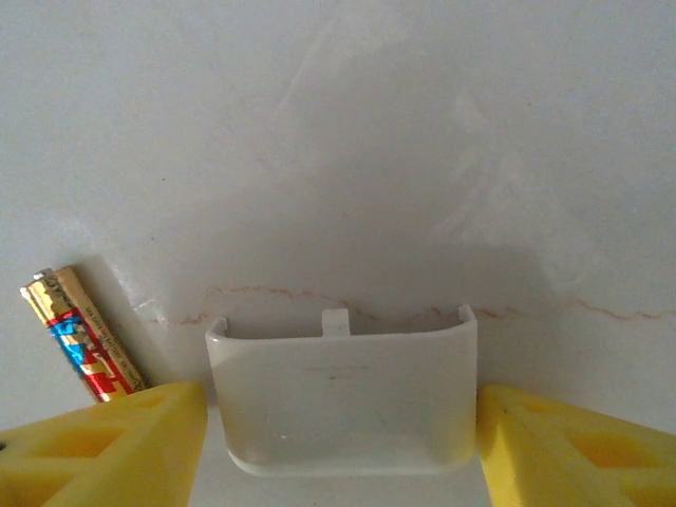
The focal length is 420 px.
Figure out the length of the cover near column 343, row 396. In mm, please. 50 millimetres
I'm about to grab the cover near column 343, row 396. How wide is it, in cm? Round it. 3 centimetres
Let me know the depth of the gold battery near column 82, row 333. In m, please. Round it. 0.09 metres
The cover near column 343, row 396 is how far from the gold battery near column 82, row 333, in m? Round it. 0.06 metres
